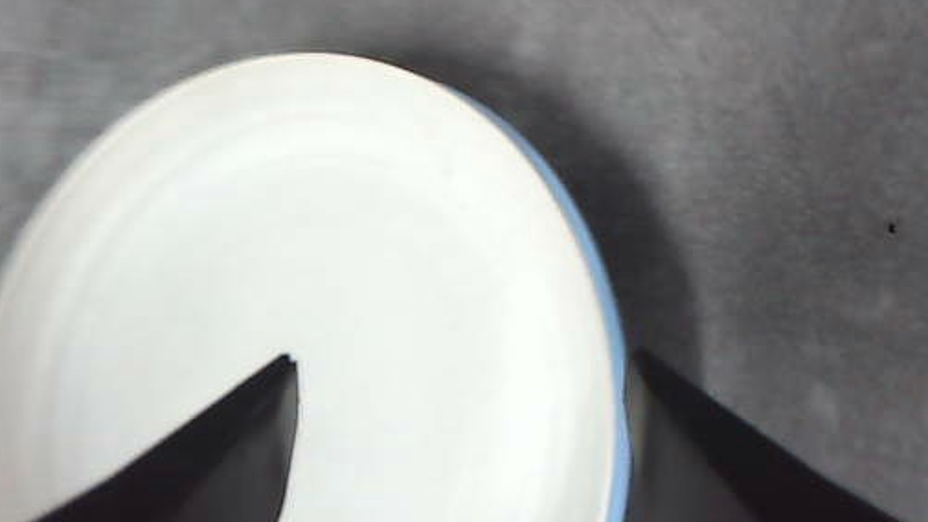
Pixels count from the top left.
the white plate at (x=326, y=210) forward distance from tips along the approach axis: 5.3 in
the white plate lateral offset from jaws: 1.6 in to the left
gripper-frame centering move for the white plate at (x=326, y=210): 1.6 in to the left; 1.2 in down
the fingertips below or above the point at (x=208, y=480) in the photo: above
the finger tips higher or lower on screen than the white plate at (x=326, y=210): lower
